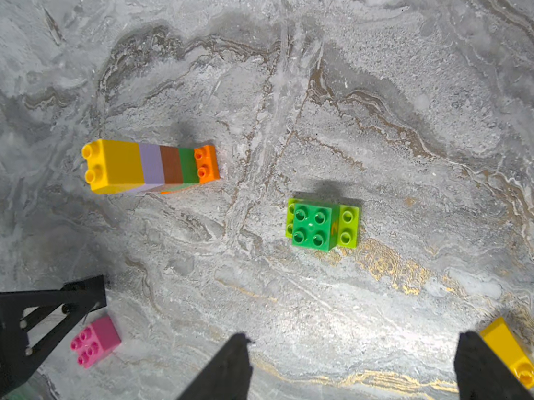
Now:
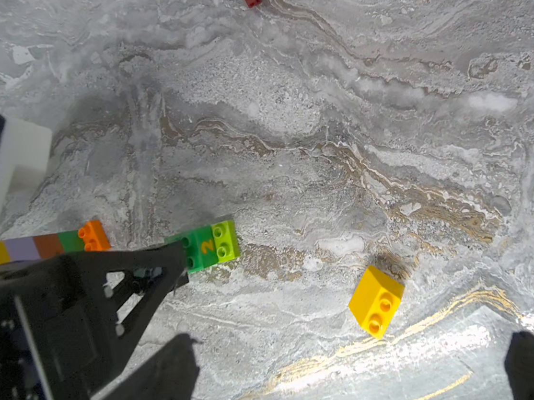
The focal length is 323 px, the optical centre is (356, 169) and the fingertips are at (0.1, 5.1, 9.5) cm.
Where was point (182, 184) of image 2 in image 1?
[316, 148]
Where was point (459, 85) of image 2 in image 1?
out of view
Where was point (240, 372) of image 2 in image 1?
[321, 355]
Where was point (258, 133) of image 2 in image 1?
[419, 130]
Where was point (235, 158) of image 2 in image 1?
[384, 145]
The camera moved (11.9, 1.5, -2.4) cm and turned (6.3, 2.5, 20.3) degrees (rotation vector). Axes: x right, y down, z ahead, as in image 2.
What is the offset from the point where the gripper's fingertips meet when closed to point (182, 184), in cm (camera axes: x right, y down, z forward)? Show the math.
Same point in image 1: (316, 148)
Lens distortion: small
With the camera's turn undone = (316, 148) rotated by (-6.3, -2.5, -20.3) degrees = (303, 201)
Shift in x = 303 - 182 = 121 px
Pixels from centre = 303 - 356 = -53 px
Depth = (focal length × move right - pixels from centre × move ahead) / shift = (323 × 11.9 - (-53) × (-2.4)) / 121 = (3843.7 - 127.2) / 121 = 3716.5 / 121 = 30.7 cm
Right of the camera = (x - centre x) × depth / focal length = (182 - 356) × 30.7 / 323 = -16.5 cm
Down from the camera = (y - centre y) × depth / focal length = (184 - 169) × 30.7 / 323 = 1.4 cm
Offset = (right, down, depth) - fingertips = (-16.5, 1.4, 30.7) - (0.1, 5.1, 9.5) = (-16.6, -3.7, 21.2) cm
Would the fingertips close on that exact spot? no
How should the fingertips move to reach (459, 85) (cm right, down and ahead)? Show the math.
Same point in image 1: out of view, so can't triangulate
Depth ≈ 24.8 cm
Right of the camera ≈ 8.0 cm
Down from the camera ≈ -6.0 cm
Offset = (right, down, depth) - fingertips = (8.0, -6.0, 24.8) - (0.1, 5.1, 9.5) = (7.9, -11.1, 15.3) cm
Would the fingertips close on that exact spot? no
